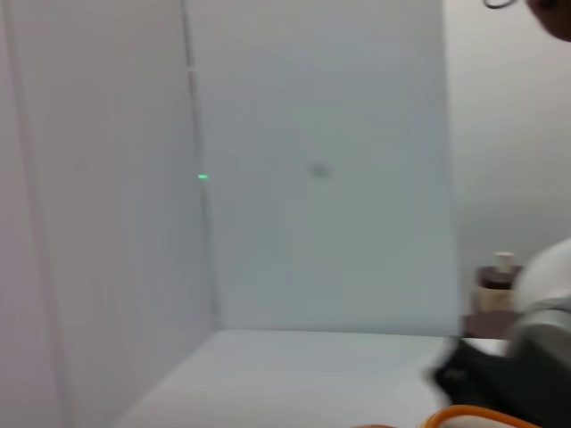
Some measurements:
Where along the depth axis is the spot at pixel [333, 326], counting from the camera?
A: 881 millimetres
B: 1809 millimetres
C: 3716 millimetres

A

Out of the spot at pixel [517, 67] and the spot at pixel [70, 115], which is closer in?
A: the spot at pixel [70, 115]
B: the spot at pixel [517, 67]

A

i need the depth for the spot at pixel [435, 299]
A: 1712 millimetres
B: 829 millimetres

B

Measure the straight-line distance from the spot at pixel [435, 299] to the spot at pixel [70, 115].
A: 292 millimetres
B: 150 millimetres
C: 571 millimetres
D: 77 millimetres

C

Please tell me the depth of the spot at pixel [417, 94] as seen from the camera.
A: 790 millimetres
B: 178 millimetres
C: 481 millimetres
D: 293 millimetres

A

